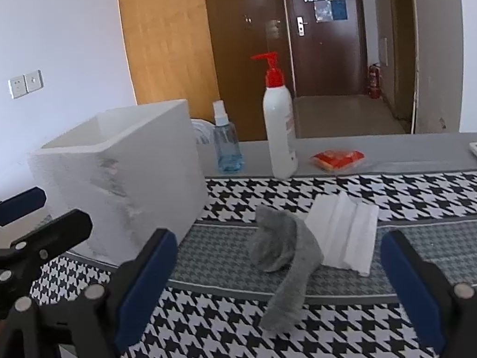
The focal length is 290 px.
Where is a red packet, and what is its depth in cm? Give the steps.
Location: (338, 158)
Edge pixels: (311, 160), (359, 160)
Apparent size = 359 - 311 = 48 px
Actual size ≈ 8.1 cm
Distance = focal length × actual size / apparent size = 290 × 8.1 / 48 = 48.9 cm
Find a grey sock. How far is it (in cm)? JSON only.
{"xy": [304, 256], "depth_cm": 22.4}
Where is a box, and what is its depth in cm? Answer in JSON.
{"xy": [124, 177], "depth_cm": 24.4}
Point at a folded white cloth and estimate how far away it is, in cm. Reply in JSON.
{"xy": [345, 233], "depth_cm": 31.4}
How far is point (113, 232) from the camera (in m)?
0.262
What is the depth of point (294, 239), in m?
0.266
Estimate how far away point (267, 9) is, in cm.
255.3
